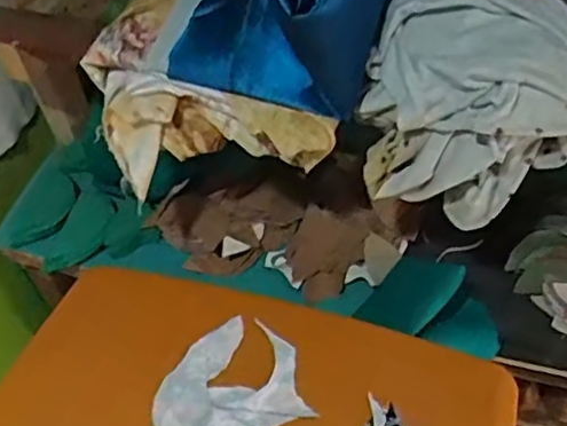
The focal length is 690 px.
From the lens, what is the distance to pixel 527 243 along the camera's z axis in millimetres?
788

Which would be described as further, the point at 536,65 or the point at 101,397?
the point at 101,397

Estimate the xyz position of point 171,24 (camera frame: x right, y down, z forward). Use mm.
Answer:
(-104, -175, 664)

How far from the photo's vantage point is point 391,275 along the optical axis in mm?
819

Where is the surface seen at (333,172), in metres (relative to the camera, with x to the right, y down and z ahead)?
(0.064, -0.051, 0.878)

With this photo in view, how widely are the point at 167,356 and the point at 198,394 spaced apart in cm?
11.0

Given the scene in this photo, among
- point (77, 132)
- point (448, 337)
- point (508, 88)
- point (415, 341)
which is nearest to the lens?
point (508, 88)

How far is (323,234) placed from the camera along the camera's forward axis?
0.864m

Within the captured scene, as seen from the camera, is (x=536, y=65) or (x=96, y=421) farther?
(x=96, y=421)

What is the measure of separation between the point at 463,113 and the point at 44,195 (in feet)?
1.964

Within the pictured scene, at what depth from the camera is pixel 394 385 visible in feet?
2.040

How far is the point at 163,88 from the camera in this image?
66.5cm

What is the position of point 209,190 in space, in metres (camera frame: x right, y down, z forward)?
(-0.100, -0.029, 0.945)

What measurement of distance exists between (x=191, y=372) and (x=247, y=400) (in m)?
0.062

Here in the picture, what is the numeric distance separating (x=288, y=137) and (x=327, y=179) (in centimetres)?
24.7

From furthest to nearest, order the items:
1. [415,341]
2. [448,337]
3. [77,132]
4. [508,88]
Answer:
1. [77,132]
2. [448,337]
3. [415,341]
4. [508,88]

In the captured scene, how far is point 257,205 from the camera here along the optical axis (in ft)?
2.947

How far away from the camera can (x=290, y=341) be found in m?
0.666

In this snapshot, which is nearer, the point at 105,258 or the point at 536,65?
the point at 536,65

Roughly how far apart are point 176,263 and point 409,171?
14.07 inches

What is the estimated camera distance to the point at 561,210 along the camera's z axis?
815 millimetres

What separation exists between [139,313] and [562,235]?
48.0 cm

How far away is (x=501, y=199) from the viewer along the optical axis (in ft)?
2.064
